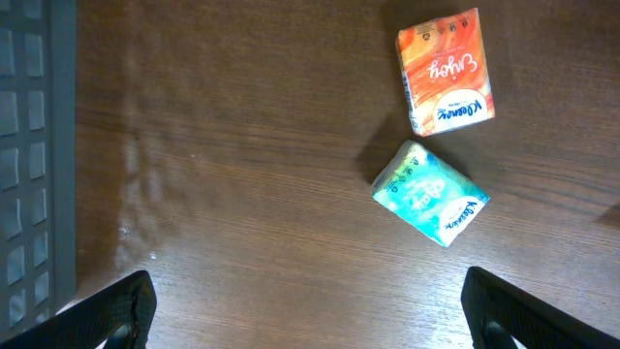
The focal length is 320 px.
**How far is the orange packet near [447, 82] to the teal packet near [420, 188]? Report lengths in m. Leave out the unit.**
0.077

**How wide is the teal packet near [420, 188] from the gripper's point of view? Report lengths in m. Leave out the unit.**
0.052

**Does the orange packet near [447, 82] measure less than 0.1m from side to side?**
yes

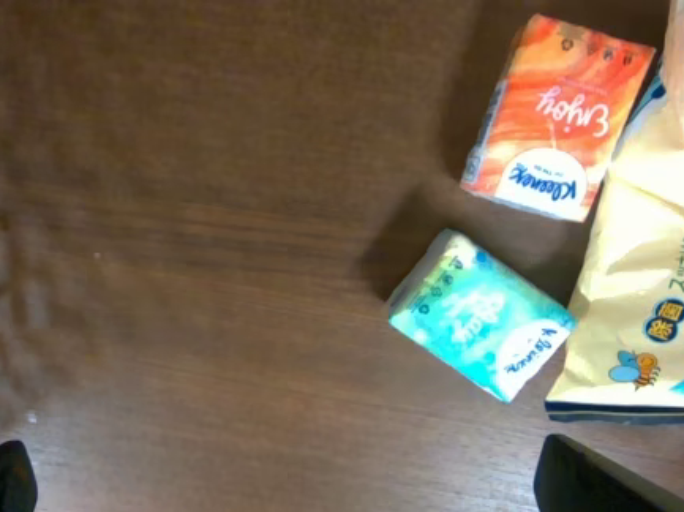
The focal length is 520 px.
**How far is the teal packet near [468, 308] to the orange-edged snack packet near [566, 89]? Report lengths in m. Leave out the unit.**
0.101

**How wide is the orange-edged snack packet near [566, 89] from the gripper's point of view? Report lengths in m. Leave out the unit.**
0.054

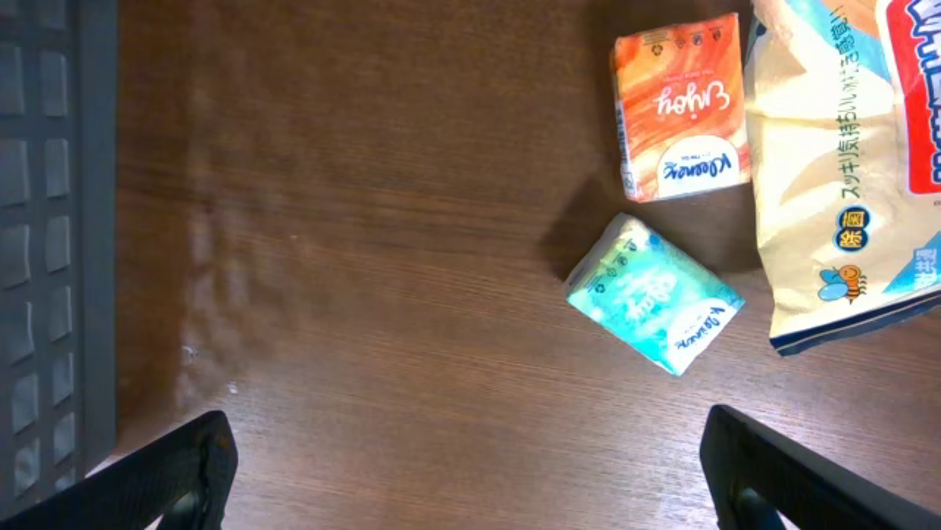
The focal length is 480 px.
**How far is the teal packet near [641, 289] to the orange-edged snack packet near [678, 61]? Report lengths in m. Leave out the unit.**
0.105

